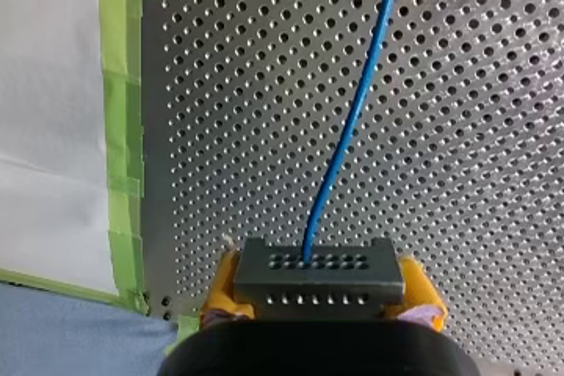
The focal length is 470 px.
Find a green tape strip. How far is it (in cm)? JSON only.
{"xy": [122, 157], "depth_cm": 53.7}
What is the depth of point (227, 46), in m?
0.444
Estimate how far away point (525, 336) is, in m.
0.607
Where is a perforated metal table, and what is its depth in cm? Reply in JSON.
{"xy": [486, 118], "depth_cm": 45.1}
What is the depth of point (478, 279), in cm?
56.6
